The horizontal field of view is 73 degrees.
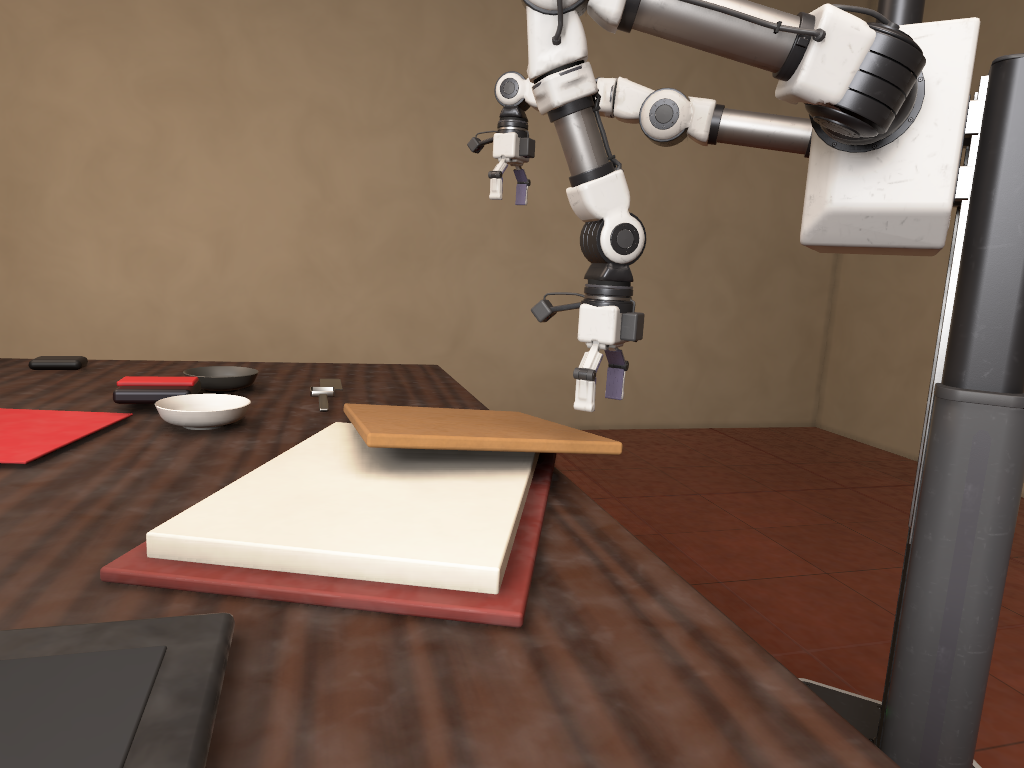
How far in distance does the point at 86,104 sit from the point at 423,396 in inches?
126.18

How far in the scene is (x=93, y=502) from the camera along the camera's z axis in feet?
2.64

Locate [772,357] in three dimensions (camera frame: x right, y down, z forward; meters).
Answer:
(1.881, -0.191, 4.986)

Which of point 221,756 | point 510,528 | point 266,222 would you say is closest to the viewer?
point 221,756

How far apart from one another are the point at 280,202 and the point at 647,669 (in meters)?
3.87

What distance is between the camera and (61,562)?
650 millimetres

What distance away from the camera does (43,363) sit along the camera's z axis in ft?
5.25

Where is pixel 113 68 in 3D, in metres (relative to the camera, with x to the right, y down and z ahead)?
(-2.064, -1.634, 3.577)

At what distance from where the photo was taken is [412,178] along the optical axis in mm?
4082

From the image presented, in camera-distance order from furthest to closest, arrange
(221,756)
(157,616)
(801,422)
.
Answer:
(801,422) → (157,616) → (221,756)

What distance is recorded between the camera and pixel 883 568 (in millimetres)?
2643

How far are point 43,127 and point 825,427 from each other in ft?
17.14

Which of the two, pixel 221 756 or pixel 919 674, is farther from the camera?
pixel 919 674

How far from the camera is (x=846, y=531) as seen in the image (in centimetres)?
301.9

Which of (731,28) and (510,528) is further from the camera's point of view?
(731,28)

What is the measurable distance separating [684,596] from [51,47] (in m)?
4.23

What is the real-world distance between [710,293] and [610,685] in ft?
14.85

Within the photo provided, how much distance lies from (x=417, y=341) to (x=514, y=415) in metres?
3.08

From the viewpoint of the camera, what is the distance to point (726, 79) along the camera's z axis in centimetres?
451.4

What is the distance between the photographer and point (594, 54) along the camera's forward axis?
4248mm

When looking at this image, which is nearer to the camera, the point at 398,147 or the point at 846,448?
the point at 398,147

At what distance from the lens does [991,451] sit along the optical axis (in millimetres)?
904

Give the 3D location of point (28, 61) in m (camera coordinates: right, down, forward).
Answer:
(-2.432, -1.622, 3.473)
